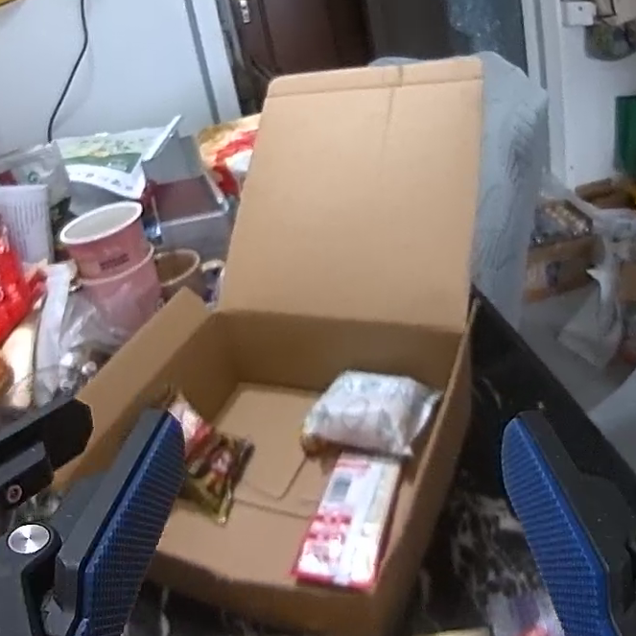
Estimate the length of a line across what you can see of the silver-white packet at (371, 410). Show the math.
Actual size ≈ 6.4 cm
Opposite edges: (367, 453), (375, 373)
Apparent size = √((375 - 367)² + (453 - 373)²) = 80 px
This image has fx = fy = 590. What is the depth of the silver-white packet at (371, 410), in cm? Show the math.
Distance = focal length × actual size / apparent size = 590 × 6.4 / 80 = 47.2 cm
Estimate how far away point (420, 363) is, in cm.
47.6
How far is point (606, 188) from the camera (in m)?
2.146
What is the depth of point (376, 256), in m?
0.490
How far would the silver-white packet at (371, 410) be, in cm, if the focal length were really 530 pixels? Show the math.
Distance = focal length × actual size / apparent size = 530 × 6.4 / 80 = 42.4 cm
